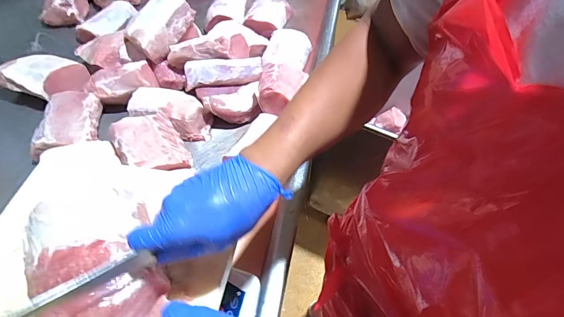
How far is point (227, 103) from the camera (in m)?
0.74
